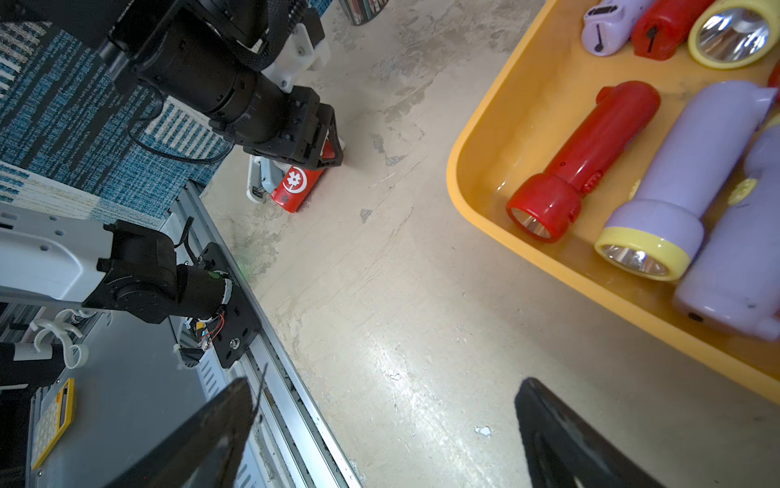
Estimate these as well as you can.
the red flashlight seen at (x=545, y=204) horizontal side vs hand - Right
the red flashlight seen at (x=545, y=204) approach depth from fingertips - 13 centimeters
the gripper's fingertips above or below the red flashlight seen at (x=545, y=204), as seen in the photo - Below
